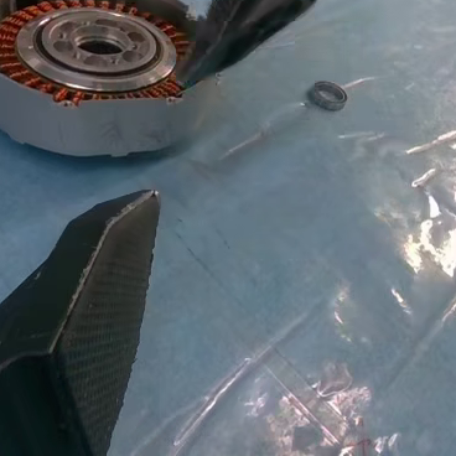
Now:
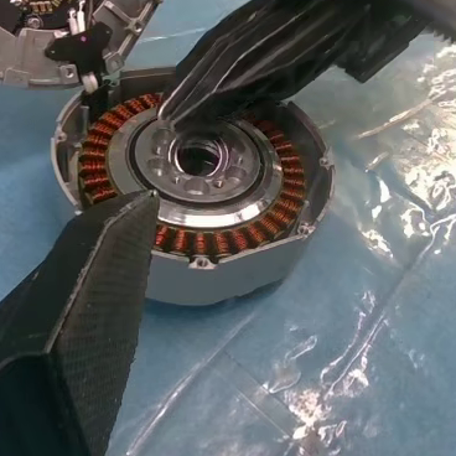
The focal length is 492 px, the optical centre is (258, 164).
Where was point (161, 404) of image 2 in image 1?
[210, 396]
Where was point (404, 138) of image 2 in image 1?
[453, 156]
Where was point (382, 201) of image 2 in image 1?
[431, 216]
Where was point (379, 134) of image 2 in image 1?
[428, 151]
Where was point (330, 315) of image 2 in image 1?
[381, 323]
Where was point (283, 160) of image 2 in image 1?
moved
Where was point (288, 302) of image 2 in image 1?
[338, 307]
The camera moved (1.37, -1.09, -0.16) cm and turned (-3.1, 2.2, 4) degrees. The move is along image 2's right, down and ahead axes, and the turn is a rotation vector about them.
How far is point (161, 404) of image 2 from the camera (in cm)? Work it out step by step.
In image 1: (210, 396)
Lens distortion: small
With the camera's turn undone = (210, 396) rotated by (3.1, -2.2, -4) degrees = (207, 368)
Parallax in x = 207 - 161 = 46 px
Pixels from centre = 207 - 258 = -51 px
Depth = (focal length * move right - pixels from centre * move ahead) / parallax = (492 * 1.37 - (-51) * (-0.16)) / 46 = (674.04 - 8.16) / 46 = 665.88 / 46 = 14.5 cm
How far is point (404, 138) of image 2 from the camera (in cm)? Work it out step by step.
In image 1: (453, 156)
Lens distortion: small
With the camera's turn undone = (453, 156) rotated by (3.1, -2.2, -4) degrees = (430, 117)
Parallax in x = 430 - 404 = 26 px
Pixels from centre = 430 - 258 = 172 px
Depth = (focal length * move right - pixels from centre * move ahead) / parallax = (492 * 1.37 - 172 * (-0.16)) / 26 = (674.04 - (-27.52)) / 26 = 701.56 / 26 = 27.0 cm
